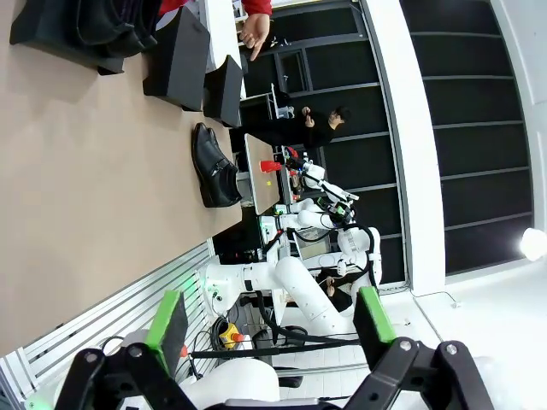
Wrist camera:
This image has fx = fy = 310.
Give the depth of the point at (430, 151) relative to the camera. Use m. 4.24
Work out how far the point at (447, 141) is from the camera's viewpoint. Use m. 4.18
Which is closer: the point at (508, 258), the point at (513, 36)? point at (513, 36)
